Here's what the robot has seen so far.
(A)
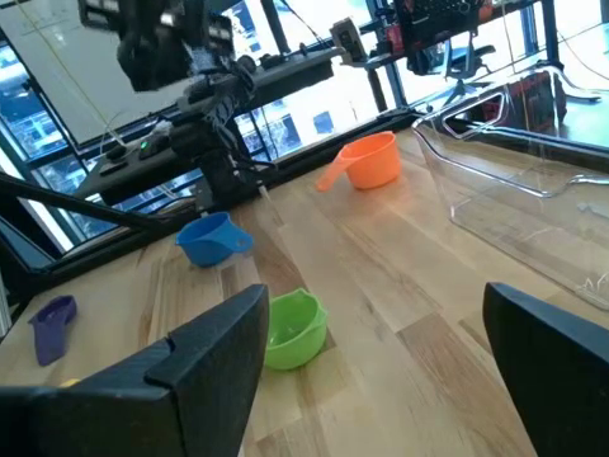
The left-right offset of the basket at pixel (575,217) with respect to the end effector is twenty centimetres right.
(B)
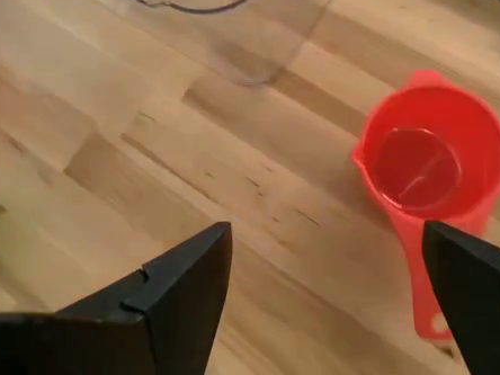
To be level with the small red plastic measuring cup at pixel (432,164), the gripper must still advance fourteen centimetres.
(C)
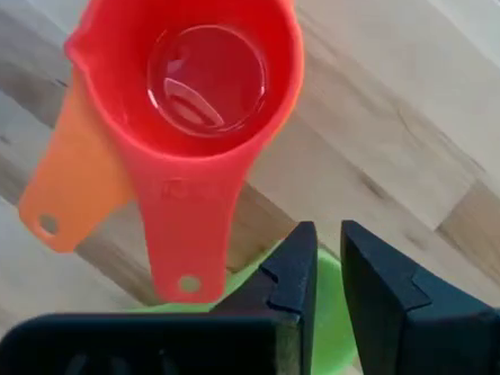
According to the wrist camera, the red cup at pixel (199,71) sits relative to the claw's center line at four centimetres up.
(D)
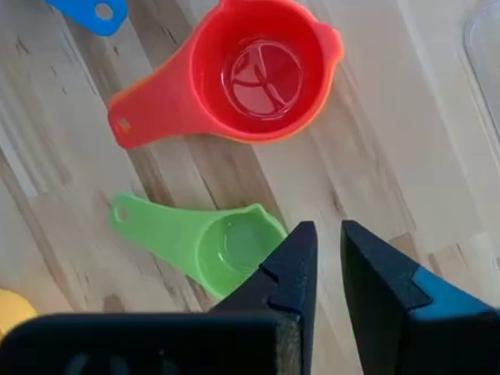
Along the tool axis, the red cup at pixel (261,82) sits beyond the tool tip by sixteen centimetres.
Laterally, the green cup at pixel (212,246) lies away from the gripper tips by seven centimetres left.
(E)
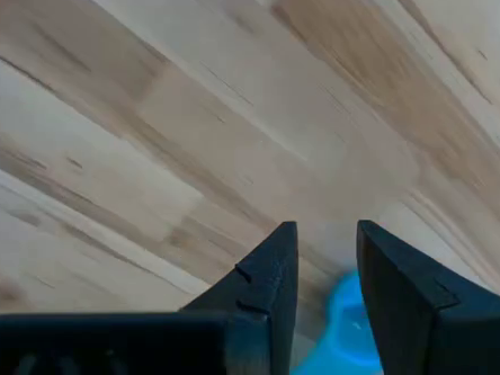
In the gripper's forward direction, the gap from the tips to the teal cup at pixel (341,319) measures seven centimetres.
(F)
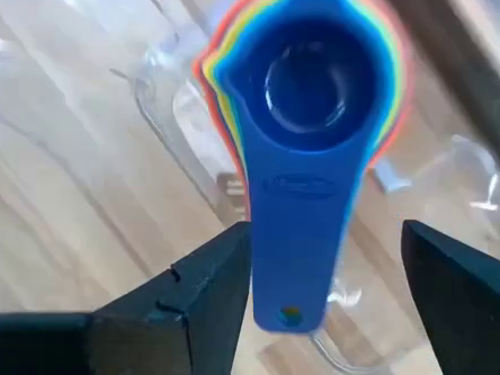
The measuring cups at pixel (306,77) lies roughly six centimetres from the fingertips.
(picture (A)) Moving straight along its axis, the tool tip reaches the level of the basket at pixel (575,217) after twenty-six centimetres.
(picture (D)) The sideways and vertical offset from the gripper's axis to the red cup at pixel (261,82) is three centimetres left and three centimetres up.
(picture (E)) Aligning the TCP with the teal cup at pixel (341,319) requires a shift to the right.
